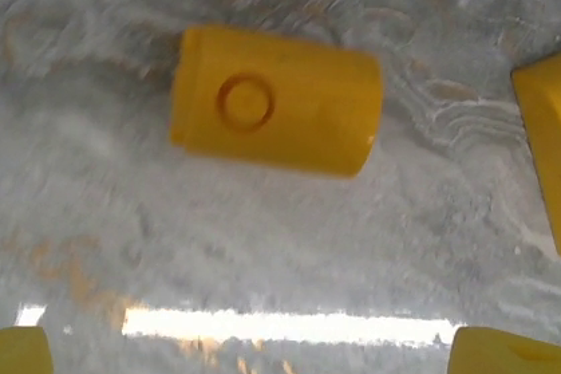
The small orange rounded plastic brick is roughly 3.1 centimeters across.
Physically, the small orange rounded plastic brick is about 4.9 centimeters in length.
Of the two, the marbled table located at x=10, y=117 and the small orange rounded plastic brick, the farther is the marbled table.
